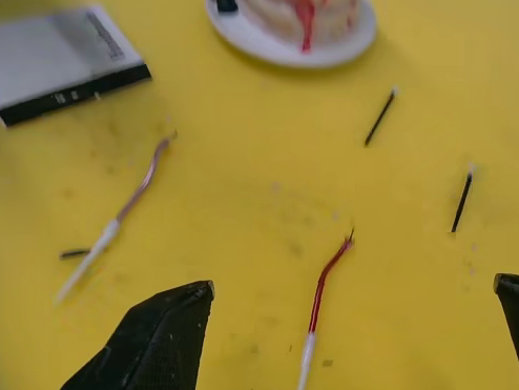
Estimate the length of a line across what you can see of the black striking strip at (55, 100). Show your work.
Physical size ≈ 7.7 cm
Edge pixels: (1, 118), (149, 71)
Size in the image = √((149 - 1)² + (118 - 71)²) = 155 px
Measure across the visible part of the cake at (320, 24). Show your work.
Physical size ≈ 6.3 cm
Edge pixels: (258, 24), (355, 24)
Size in the image = 355 - 258 = 97 px
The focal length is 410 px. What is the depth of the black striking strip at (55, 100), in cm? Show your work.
Depth = focal length × physical size / size in the image = 410 × 7.7 / 155 = 20.4 cm
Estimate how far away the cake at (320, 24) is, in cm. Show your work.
Depth = focal length × physical size / size in the image = 410 × 6.3 / 97 = 26.6 cm
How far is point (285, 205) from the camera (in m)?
0.212
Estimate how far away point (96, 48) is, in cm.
22.6
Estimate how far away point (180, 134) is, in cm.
22.0
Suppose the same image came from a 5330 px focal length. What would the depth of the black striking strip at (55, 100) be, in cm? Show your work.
Depth = focal length × physical size / size in the image = 5330 × 7.7 / 155 = 264.8 cm
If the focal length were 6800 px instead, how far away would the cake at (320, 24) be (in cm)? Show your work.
Depth = focal length × physical size / size in the image = 6800 × 6.3 / 97 = 441.6 cm
